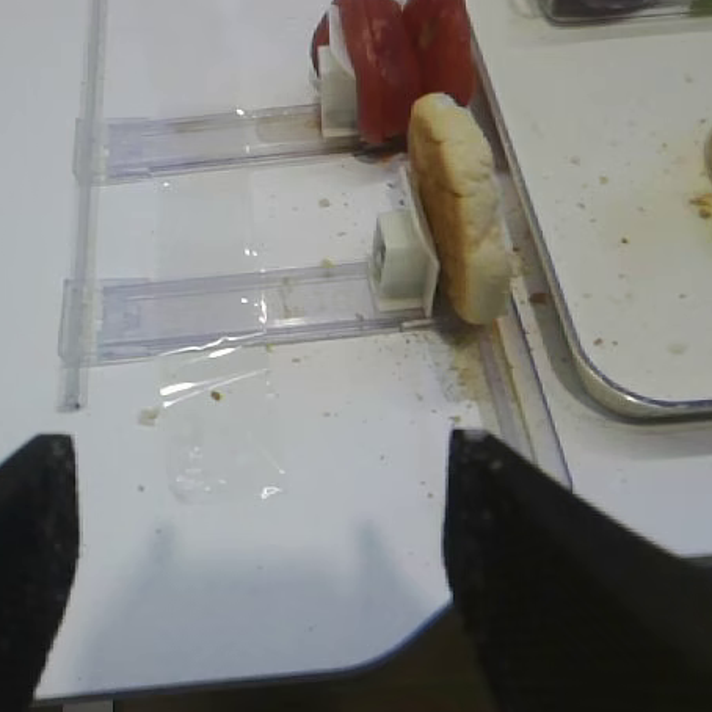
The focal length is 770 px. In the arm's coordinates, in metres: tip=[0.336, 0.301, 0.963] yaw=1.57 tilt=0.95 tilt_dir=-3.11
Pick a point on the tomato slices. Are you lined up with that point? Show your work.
Tomato slices: pixel (388, 38)
Going straight down, the gripper lands at: (276, 653)
Error right in the picture: about 0.055 m
Error up in the picture: about 0.235 m
Picture right, in the arm's axes = (cos(yaw), sin(yaw)) = (cos(1.57), sin(1.57)) = (0.001, 1.000)
Picture up, in the arm's axes = (-sin(yaw), cos(yaw)) = (-1.000, 0.001)
Move = error right * picture right + error up * picture up = 0.055 * (0.001, 1.000) + 0.235 * (-1.000, 0.001) = (-0.235, 0.055) m
New position = tip + move = (0.336, 0.301) + (-0.235, 0.055) = (0.101, 0.356) m
Distance to move = sqrt((-0.235)^2 + 0.055^2) = 0.241 m
Lined up (within 0.02 m)? 0.241 >= 0.02, so no
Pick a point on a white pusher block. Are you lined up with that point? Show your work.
White pusher block: pixel (395, 259)
Going straight down, the gripper lands at: (276, 653)
Error right in the picture: about 0.049 m
Error up in the picture: about 0.130 m
Picture right, in the arm's axes = (cos(yaw), sin(yaw)) = (cos(1.57), sin(1.57)) = (0.001, 1.000)
Picture up, in the arm's axes = (-sin(yaw), cos(yaw)) = (-1.000, 0.001)
Move = error right * picture right + error up * picture up = 0.049 * (0.001, 1.000) + 0.130 * (-1.000, 0.001) = (-0.130, 0.049) m
New position = tip + move = (0.336, 0.301) + (-0.130, 0.049) = (0.206, 0.350) m
Distance to move = sqrt((-0.130)^2 + 0.049^2) = 0.139 m
Lined up (within 0.02 m)? 0.139 >= 0.02, so no
